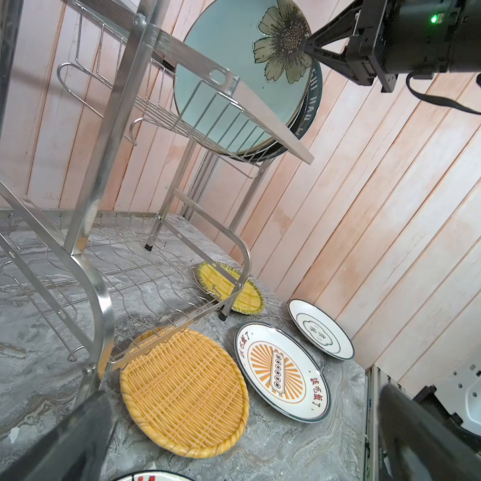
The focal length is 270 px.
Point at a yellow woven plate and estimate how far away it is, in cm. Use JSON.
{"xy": [183, 386], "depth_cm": 35.8}
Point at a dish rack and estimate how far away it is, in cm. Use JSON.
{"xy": [122, 264], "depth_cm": 52.0}
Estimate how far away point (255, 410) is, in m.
0.40
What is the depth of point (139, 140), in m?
0.67
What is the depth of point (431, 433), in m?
0.07
